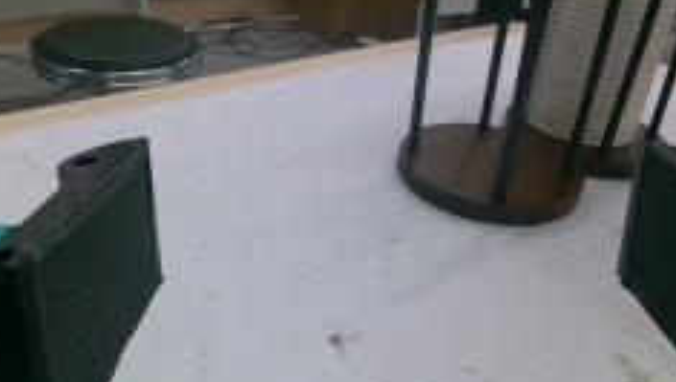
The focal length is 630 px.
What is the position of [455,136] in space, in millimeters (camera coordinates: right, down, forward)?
(75, -35, 398)

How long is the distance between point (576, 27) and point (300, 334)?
259 millimetres

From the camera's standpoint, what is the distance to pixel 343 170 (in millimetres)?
368

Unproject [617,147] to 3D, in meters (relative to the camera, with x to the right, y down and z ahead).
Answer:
(0.180, -0.028, 0.403)

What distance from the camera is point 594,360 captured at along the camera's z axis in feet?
0.82

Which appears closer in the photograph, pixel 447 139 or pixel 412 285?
pixel 412 285

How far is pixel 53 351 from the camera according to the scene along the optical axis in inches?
2.56

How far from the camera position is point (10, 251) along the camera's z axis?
64 millimetres

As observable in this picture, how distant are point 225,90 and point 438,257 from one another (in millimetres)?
231

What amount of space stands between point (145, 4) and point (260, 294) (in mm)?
1870

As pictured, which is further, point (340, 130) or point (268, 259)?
point (340, 130)

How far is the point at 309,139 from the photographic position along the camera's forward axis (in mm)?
399

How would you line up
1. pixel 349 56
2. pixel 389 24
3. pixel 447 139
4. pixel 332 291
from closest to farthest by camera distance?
pixel 332 291
pixel 447 139
pixel 349 56
pixel 389 24

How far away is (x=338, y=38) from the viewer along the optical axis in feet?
9.07

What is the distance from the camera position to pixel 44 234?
6.7 cm

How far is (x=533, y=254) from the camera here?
0.31m

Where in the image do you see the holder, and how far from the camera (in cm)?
(487, 176), 35.2 cm

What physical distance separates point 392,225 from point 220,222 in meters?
0.09
